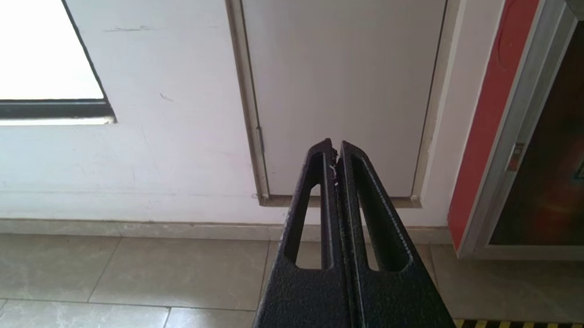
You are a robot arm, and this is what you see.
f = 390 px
[request] Of pixel (53, 213) and pixel (137, 113), which is a longer way from the camera? Reply in plain English.
[reply] Comparing how far pixel (53, 213) and pixel (137, 113) are from the camera, the farther is pixel (53, 213).
[request] Where along the depth axis is pixel (68, 178), counting from the camera? Give it in inches. Reply in plain English.
[reply] The range from the camera to pixel (68, 178) is 54.4 inches.
[request] Answer this for the image: pixel (444, 240) closer to the camera than pixel (125, 34)?
[reply] No
[request] i need the depth for pixel (551, 213)
Give it in inches. Reply in plain English.
[reply] From where the picture was taken, pixel (551, 213) is about 40.9 inches away.
[request] From the camera, how far is pixel (545, 194)? Give it in inches. Reply in plain English.
[reply] From the lens, pixel (545, 194) is about 39.3 inches away.
[request] How far are pixel (125, 34) and pixel (137, 113) from each other? Give it in inches. Reply in plain English.
[reply] The distance separating pixel (125, 34) and pixel (137, 113) is roughly 9.6 inches.
